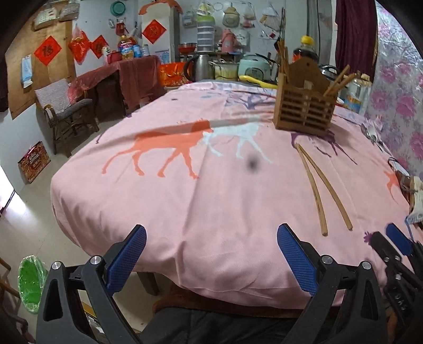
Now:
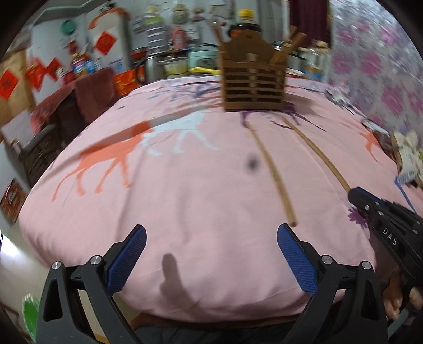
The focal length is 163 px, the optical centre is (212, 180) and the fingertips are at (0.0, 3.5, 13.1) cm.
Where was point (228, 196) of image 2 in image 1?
[281, 203]
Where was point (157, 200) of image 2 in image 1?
[223, 196]
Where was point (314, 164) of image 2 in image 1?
[344, 191]
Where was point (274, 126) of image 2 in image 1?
[317, 151]
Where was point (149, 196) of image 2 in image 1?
[215, 191]
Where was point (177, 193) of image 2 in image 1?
[241, 193]
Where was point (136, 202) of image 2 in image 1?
[204, 193]
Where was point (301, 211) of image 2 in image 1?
[331, 226]
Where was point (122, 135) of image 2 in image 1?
[183, 129]
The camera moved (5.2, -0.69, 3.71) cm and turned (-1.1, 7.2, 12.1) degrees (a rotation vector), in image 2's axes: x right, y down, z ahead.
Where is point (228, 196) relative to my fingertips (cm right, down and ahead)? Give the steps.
In image 1: (281, 203)
Lens distortion: too large to triangulate
Estimated depth ≈ 17.0 cm
Right of the camera = (x - centre x) × depth / focal length = (228 - 212) × 17.0 / 163 = 1.7 cm
Down from the camera = (y - centre y) × depth / focal length = (196 - 180) × 17.0 / 163 = 1.7 cm
Offset = (right, down, depth) - fingertips = (1.7, 1.7, 17.0) - (0.0, 3.5, 13.1) = (1.7, -1.8, 3.9) cm
Is that point where the fingertips would close? no
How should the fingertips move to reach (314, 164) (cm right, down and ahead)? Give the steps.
In image 1: (344, 191)
Lens distortion: too large to triangulate
Estimated depth ≈ 19.8 cm
Right of the camera ≈ 14.4 cm
Down from the camera ≈ -2.2 cm
Offset = (right, down, depth) - fingertips = (14.4, -2.2, 19.8) - (0.0, 3.5, 13.1) = (14.4, -5.7, 6.7) cm
Is that point where the fingertips would close? no
